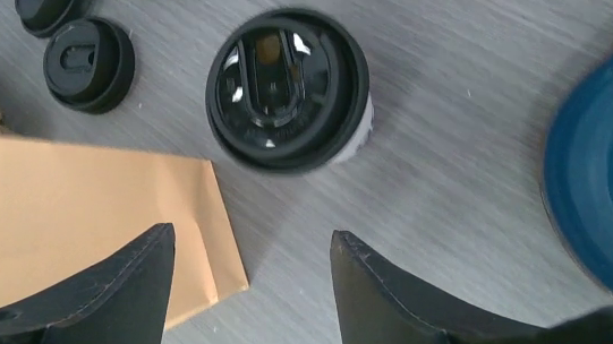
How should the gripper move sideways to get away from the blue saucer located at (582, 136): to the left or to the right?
Left.
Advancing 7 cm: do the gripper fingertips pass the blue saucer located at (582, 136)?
Nope.
